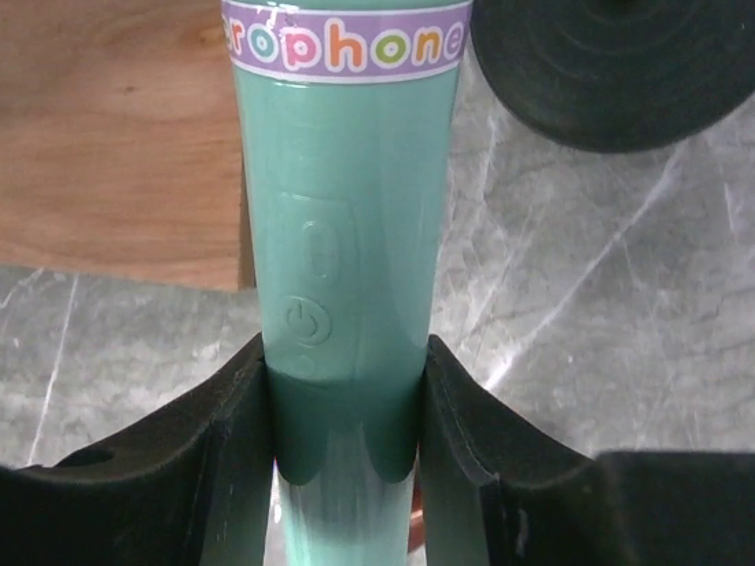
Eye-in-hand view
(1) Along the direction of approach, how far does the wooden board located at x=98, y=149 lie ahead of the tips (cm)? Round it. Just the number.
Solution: 15
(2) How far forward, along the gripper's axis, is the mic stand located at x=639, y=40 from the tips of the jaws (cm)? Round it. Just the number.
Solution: 10
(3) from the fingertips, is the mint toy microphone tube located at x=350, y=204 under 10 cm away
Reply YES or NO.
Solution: YES
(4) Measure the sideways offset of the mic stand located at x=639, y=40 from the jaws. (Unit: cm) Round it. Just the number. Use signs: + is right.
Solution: 9
